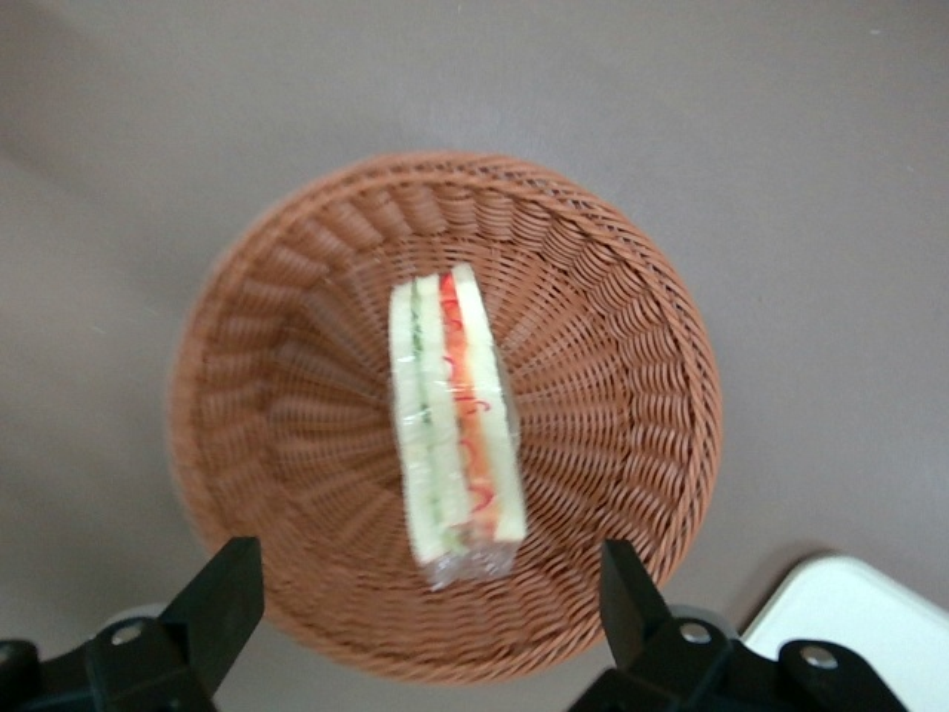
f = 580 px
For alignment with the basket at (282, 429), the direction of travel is left.
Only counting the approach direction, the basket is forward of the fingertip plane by eighteen centimetres.
